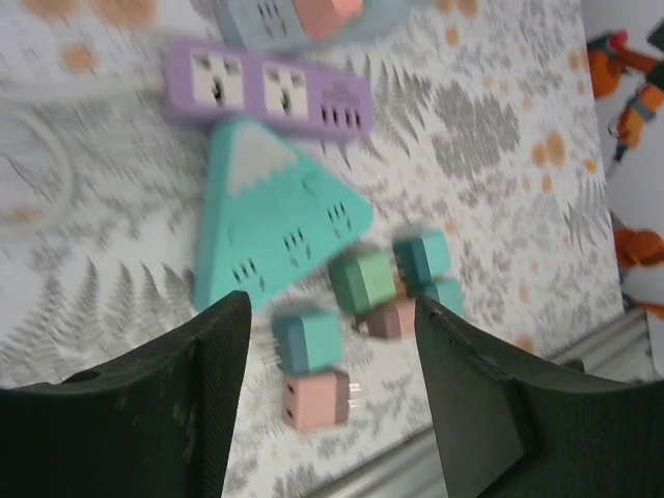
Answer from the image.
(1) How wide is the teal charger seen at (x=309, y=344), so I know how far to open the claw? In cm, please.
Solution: roughly 5.0 cm
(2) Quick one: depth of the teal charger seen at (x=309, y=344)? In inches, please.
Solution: roughly 11.7 in
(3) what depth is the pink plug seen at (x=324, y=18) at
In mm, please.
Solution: roughly 286 mm
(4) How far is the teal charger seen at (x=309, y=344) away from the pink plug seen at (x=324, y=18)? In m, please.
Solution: roughly 0.234 m
